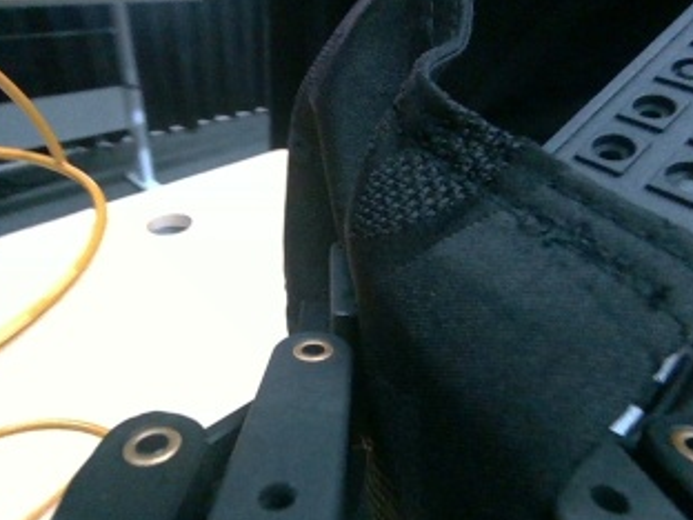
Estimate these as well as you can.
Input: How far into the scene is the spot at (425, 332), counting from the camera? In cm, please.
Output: 6.7 cm
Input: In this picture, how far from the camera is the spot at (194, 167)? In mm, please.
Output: 2089 mm
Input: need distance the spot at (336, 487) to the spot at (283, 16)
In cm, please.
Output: 160.0 cm
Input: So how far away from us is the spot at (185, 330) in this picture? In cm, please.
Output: 38.1 cm
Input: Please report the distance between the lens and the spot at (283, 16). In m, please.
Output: 1.448 m
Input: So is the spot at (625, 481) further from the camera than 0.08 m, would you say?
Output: no
